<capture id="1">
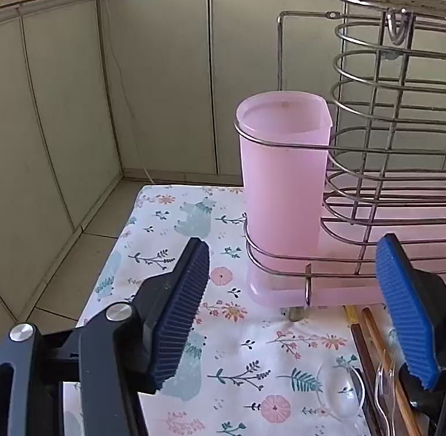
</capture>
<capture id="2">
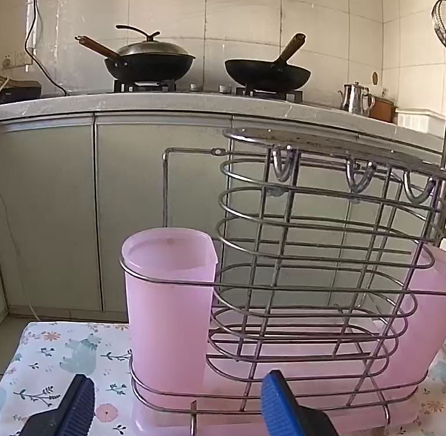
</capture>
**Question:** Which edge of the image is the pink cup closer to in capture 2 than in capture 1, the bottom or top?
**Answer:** bottom

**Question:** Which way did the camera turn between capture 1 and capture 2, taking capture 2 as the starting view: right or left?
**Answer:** left

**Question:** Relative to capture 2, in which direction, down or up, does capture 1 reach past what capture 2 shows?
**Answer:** down

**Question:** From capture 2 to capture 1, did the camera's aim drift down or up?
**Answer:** down

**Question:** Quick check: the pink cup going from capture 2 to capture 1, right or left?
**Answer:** right

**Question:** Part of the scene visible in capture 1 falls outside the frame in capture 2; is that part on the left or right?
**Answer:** left

